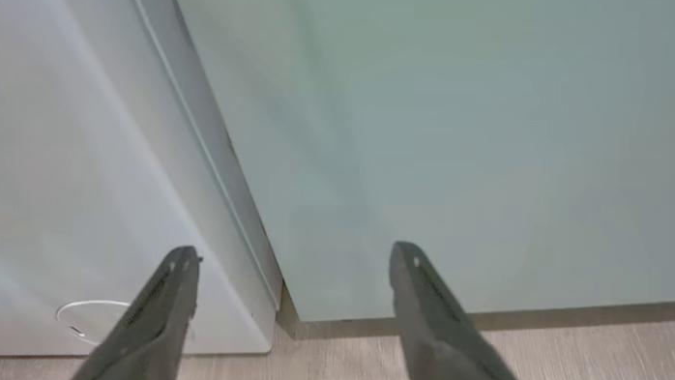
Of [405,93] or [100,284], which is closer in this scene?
[405,93]

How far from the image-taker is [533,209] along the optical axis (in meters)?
0.269

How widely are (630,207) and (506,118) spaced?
0.108m

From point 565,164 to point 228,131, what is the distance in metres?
0.163

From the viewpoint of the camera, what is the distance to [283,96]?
200 mm

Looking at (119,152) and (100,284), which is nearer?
(119,152)

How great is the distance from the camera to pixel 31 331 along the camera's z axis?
388 mm

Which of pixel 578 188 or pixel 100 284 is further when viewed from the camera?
pixel 100 284

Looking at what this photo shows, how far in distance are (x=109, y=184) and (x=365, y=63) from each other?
14.3 cm

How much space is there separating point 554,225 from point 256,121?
182 mm

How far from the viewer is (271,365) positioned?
44.5 centimetres

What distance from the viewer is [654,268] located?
12.78 inches

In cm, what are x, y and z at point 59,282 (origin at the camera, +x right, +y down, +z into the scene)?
(-19.8, 6.7, 31.9)

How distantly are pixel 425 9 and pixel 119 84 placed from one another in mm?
126

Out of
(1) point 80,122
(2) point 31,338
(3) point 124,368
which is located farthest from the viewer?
(2) point 31,338

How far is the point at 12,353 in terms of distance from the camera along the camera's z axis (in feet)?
1.415

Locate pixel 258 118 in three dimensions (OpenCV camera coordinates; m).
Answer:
(-0.035, -0.031, 0.209)

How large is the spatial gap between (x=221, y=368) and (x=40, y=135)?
315mm

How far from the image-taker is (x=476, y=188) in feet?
0.827

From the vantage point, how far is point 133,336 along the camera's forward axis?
7.6 centimetres

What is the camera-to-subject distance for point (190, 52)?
0.184 metres

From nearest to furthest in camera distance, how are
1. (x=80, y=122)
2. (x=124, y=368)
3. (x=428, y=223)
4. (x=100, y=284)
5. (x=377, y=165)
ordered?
(x=124, y=368)
(x=80, y=122)
(x=377, y=165)
(x=428, y=223)
(x=100, y=284)

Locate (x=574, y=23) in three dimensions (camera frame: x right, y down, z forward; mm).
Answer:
(87, -61, 180)
